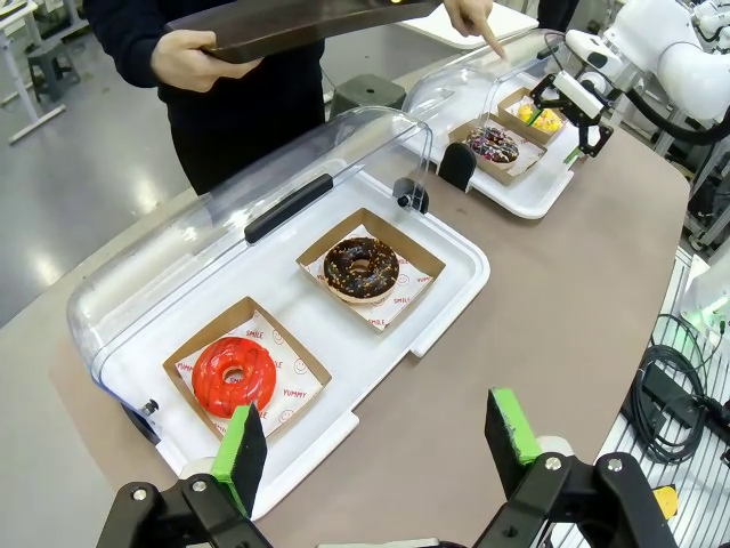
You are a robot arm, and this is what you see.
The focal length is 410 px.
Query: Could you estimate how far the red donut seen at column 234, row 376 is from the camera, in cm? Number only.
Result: 41.9
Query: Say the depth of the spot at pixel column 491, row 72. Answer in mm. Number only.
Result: 518
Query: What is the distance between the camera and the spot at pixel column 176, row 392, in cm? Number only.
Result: 42.0
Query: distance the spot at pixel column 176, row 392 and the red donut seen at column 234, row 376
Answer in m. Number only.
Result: 0.076
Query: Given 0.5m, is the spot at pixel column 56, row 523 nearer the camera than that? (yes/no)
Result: No.
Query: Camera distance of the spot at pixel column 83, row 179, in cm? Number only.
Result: 178.7
